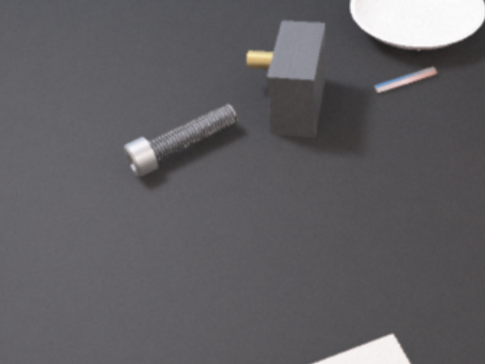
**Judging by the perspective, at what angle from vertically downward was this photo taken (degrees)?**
42°

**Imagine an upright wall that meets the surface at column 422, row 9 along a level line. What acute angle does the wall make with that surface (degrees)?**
89°

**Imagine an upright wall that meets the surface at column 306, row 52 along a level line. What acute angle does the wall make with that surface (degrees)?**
90°

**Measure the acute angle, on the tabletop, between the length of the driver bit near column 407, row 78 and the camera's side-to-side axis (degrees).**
21°

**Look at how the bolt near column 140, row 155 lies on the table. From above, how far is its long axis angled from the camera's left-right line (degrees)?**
32°

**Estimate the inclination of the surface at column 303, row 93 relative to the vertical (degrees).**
0°

